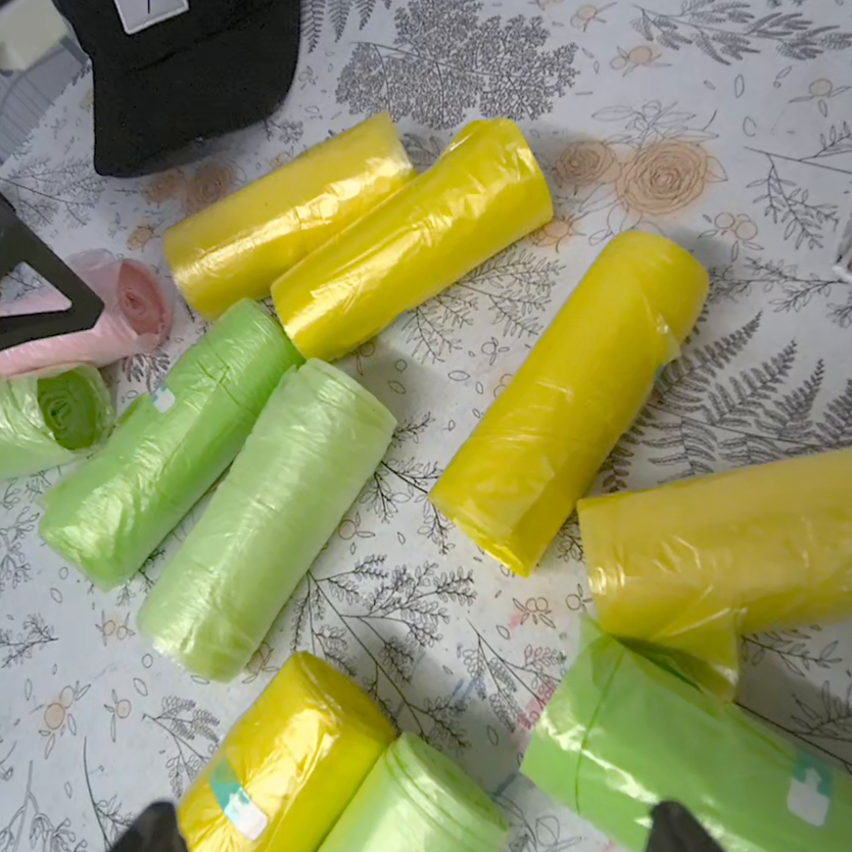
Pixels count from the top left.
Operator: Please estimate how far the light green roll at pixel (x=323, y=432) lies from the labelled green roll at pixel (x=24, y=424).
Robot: ~17.9 centimeters
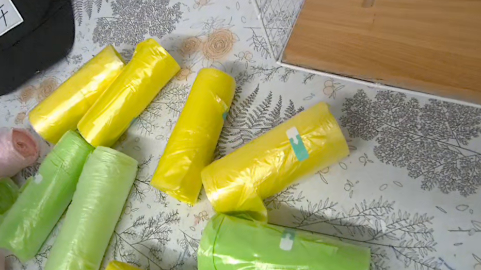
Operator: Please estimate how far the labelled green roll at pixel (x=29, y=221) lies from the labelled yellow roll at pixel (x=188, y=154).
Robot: ~20.0 centimeters
